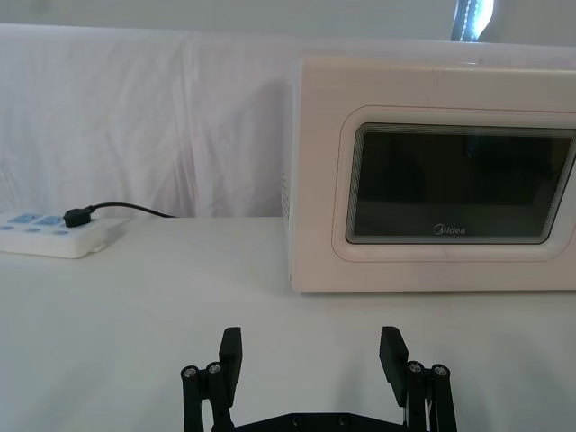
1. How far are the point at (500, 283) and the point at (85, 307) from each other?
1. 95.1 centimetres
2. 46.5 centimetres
2
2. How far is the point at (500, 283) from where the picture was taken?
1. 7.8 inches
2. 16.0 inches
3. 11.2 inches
2
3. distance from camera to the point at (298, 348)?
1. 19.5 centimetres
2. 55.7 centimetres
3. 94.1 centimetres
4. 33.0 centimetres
4
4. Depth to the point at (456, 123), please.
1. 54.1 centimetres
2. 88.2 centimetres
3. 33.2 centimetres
3
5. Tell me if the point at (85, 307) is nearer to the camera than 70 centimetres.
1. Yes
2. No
1
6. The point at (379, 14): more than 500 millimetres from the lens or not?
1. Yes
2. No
1
